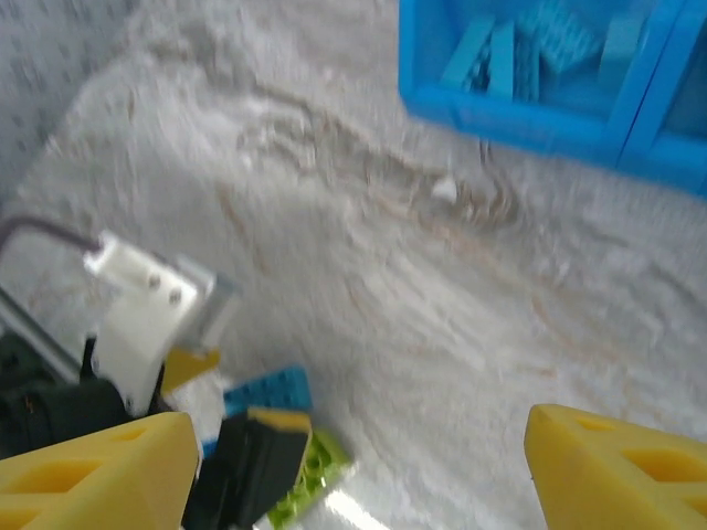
The surface at (356, 311) lies at a distance from the white bracket near (141, 296) of about sixteen centimetres.
The surface at (646, 165) lies at a distance from the surface at (581, 231) of about six centimetres.
The surface at (149, 57) lies at a distance from the surface at (418, 43) of about forty-one centimetres.
The surface at (188, 330) lies at a distance from the surface at (558, 374) of about twenty-two centimetres.
The white bracket near (141, 296) sits twenty-one centimetres from the camera.
The range from the camera to the surface at (188, 330) is twenty-two centimetres.
